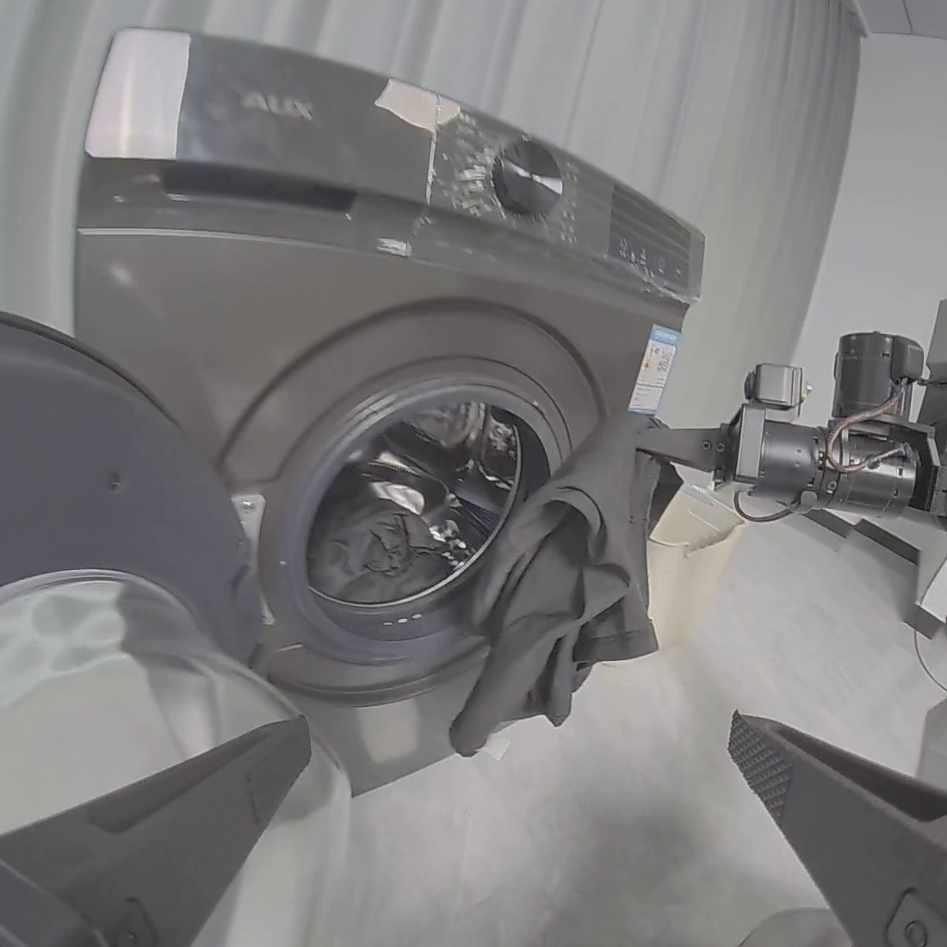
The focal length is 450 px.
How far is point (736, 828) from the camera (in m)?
0.653
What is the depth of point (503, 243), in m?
0.336
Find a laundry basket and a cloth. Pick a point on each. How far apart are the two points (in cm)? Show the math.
Laundry basket: at (696, 566), depth ~ 96.5 cm
Cloth: at (559, 597), depth ~ 33.0 cm
Offset across the image ~ 39.5 cm
Depth offset = 96.5 - 33.0 = 63.5 cm
Distance = sqrt(offset across the image**2 + depth offset**2) = sqrt(39.5**2 + 63.5**2) = 74.8 cm
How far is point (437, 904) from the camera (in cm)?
48.2
